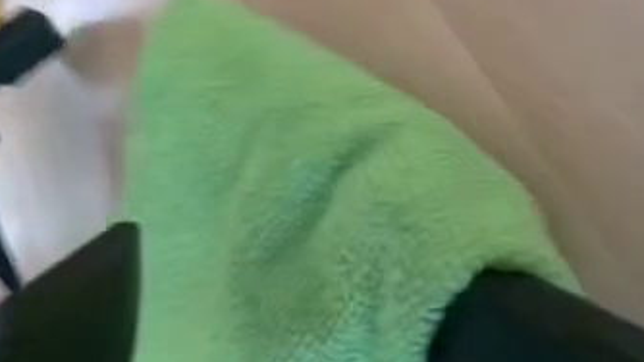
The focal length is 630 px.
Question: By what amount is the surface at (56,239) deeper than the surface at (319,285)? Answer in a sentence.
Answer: The camera's distance to the surface at (56,239) is greater than its distance to the surface at (319,285) by 17.4 cm.

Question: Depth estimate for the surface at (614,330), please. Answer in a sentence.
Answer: Measured from the camera, the surface at (614,330) is 7.6 cm away.

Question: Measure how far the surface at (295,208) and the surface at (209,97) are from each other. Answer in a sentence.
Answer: The direct distance between the surface at (295,208) and the surface at (209,97) works out to 4.2 cm.

